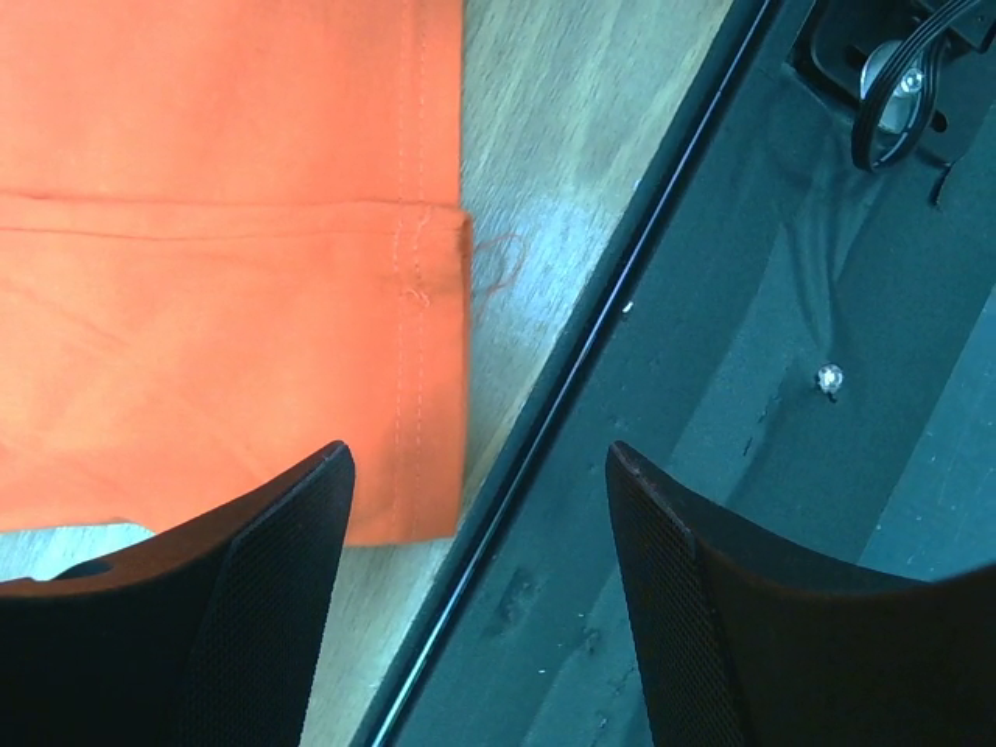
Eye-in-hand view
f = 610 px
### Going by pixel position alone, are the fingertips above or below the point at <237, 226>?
below

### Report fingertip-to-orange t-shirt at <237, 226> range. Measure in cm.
9.4

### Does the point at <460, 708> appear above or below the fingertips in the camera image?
below

